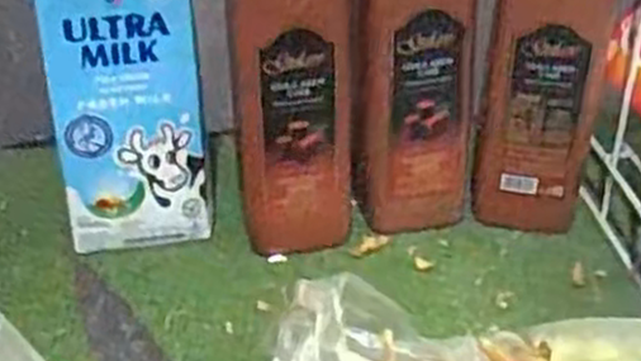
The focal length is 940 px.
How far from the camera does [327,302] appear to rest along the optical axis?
1.449 ft

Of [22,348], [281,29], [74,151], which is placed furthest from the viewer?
[74,151]

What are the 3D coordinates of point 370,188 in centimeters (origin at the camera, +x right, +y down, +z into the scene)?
(3.4, 0.5, 64.1)

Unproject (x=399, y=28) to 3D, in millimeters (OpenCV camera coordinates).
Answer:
(49, -94, 576)

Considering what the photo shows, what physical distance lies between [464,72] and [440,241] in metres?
0.124

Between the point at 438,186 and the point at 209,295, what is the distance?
16.9 centimetres

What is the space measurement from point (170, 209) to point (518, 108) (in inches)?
9.48

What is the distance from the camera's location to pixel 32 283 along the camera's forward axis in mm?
625

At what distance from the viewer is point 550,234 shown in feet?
2.181

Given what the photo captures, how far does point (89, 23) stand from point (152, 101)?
6.5 cm

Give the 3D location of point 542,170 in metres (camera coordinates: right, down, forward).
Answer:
(0.150, -0.007, 0.635)

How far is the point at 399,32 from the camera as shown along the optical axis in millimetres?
578

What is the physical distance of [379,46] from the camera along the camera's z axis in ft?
1.916

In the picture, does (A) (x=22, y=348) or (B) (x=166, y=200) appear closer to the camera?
(A) (x=22, y=348)

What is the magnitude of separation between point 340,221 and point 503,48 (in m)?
0.159

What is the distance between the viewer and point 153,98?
598mm

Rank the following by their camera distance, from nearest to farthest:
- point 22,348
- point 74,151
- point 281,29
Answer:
point 22,348
point 281,29
point 74,151

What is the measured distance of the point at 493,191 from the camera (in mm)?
648

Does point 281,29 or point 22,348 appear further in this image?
point 281,29

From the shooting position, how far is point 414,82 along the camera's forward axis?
59.5cm

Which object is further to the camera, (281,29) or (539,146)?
(539,146)

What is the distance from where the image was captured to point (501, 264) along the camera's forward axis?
0.641 metres

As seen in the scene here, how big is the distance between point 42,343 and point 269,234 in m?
0.159
